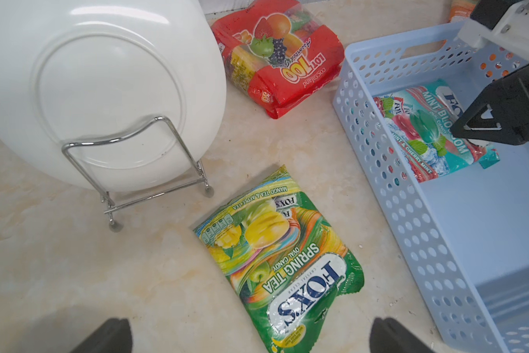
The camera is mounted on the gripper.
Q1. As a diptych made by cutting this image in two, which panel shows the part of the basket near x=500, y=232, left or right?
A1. right

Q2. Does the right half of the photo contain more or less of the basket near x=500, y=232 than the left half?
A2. more

